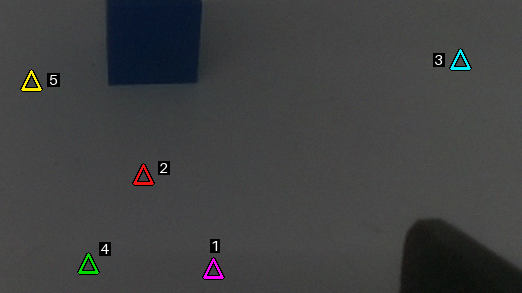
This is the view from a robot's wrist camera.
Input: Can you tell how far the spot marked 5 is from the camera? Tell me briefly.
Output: Roughly 42.5 cm from the viewpoint.
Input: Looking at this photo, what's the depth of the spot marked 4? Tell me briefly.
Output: Looks like 32.0 cm.
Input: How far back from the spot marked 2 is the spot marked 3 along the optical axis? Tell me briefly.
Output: Around 10.9 cm, I think.
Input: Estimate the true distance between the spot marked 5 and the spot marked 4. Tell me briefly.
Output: Just about 14.9 cm.
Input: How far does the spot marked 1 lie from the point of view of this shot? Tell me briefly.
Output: Close to 32.5 cm.
